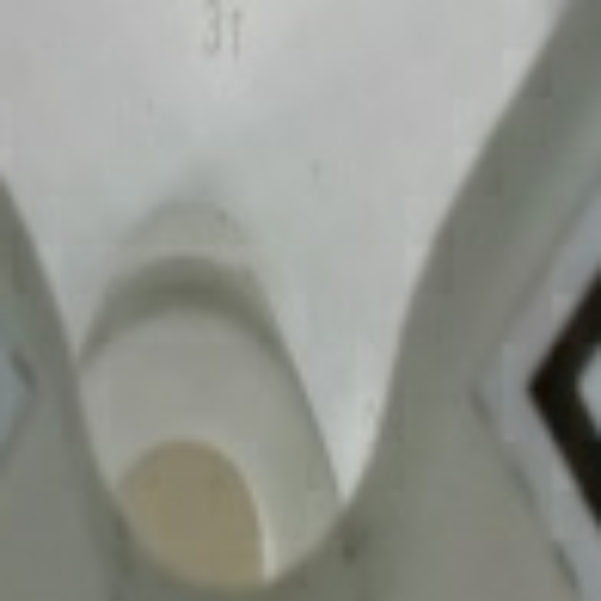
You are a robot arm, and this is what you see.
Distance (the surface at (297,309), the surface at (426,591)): 147 mm
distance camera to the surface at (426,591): 67 mm
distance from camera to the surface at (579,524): 67 mm
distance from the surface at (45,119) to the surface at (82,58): 11 mm
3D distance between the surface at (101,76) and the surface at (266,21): 36 mm
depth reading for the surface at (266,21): 209 mm
